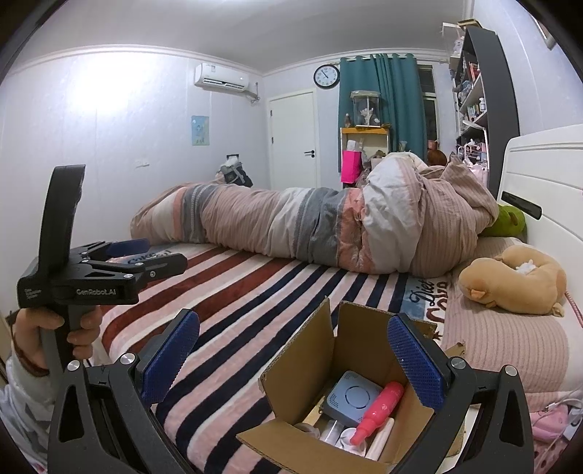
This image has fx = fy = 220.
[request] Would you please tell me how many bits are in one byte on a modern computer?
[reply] Eight bits
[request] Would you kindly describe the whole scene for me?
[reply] This is a bedroom with a striped cover on the bed, a bunched-up quilt towards the back and a plush toy on the right. An open cardboard box holding a few items sits in front of the gripper, while a hand holds a black device on the left. Behind the bed are a white door, a teal curtain and a wall-mounted air conditioner.
[request] How big is the depth gap between the point at (x=292, y=286) and the point at (x=208, y=357) in cm?
[reply] 26.3
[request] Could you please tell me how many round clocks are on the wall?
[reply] One clock
[request] The striped blanket at (x=262, y=292) nearer to the lens than the open cardboard box at (x=302, y=379)? Answer yes or no.
[reply] No
[request] What depth would a depth sensor at the camera report for the pink bottle at (x=379, y=408) in cm?
[reply] 22.2
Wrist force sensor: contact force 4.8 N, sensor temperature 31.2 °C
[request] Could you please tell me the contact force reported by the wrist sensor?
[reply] 4.8 N
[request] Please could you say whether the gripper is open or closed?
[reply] It is open
